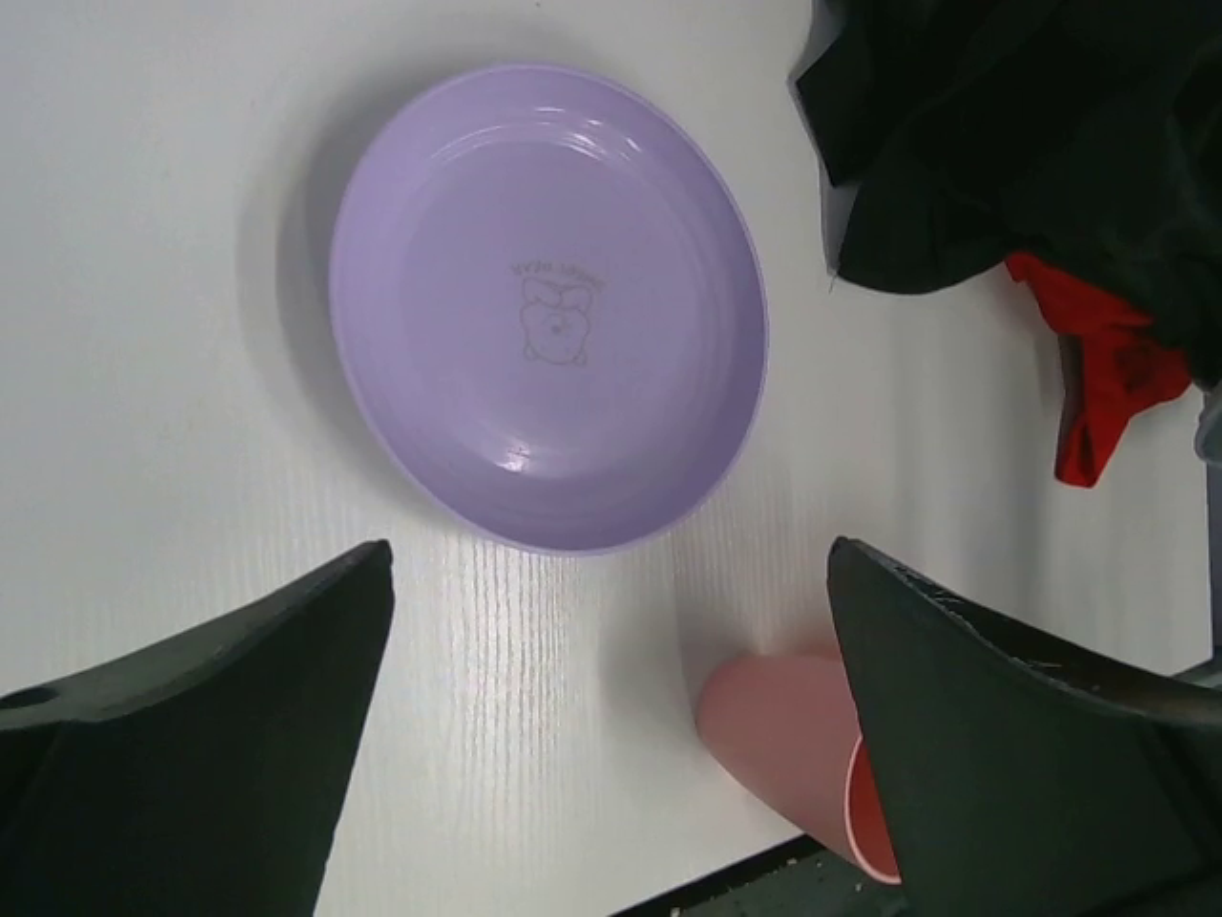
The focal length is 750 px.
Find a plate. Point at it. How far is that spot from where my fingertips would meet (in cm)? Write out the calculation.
Where the fingertips would meet: pixel (608, 553), depth ≈ 14.9 cm
Plate: pixel (548, 306), depth ≈ 31.8 cm
Ahead = object depth - fingertip depth = 31.8 - 14.9 = 16.9 cm
Right of the fingertips ≈ -2.7 cm
Down from the fingertips ≈ -8.5 cm
Total distance = √(ahead² + right² + down²) = √(16.9² + (-2.7)² + (-8.5)²) = 19.1 cm
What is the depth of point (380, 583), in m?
0.141
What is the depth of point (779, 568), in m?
0.393
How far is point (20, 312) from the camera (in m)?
0.227
